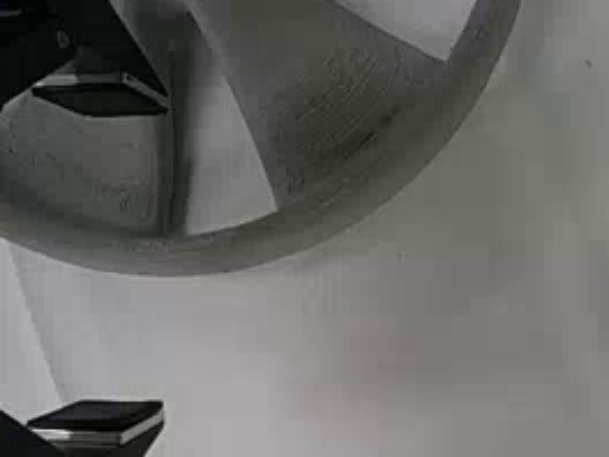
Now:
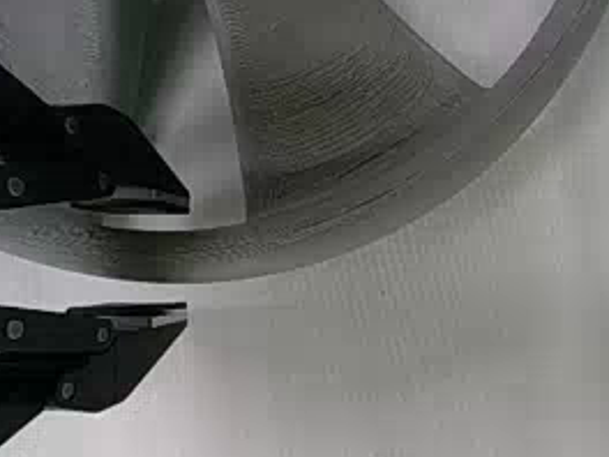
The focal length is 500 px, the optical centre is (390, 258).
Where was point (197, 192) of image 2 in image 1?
[232, 200]
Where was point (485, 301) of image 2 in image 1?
[480, 240]
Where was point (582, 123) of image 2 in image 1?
[534, 75]
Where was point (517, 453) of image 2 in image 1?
[531, 360]
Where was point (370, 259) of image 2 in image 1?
[379, 225]
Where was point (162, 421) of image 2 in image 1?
[242, 386]
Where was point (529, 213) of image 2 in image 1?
[503, 160]
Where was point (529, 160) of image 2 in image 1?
[495, 116]
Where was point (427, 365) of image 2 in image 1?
[443, 302]
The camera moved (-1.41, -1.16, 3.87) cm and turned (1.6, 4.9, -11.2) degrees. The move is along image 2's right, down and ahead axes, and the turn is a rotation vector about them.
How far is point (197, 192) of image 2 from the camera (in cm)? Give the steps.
In image 1: (232, 200)
Lens distortion: small
With the camera's turn undone = (232, 200) rotated by (-1.6, -4.9, 11.2) degrees = (198, 178)
Shift in y = 178 - 192 = -14 px
Pixels from centre = 178 - 258 = -80 px
Depth = (focal length * move down - pixels from centre * move ahead) / shift = (500 * (-1.16) - (-80) * 3.87) / (-14) = (-580 - (-309.6)) / (-14) = -270.4 / (-14) = 19.3 cm
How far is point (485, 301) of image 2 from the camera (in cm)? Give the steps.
In image 1: (480, 240)
Lens distortion: small
With the camera's turn undone = (480, 240) rotated by (-1.6, -4.9, 11.2) degrees = (437, 267)
Shift in x = 437 - 485 = -48 px
Pixels from centre = 437 - 390 = 47 px
Depth = (focal length * move right - pixels from centre * move ahead) / shift = (500 * (-1.41) - 47 * 3.87) / (-48) = (-705 - 181.89) / (-48) = -886.89 / (-48) = 18.5 cm
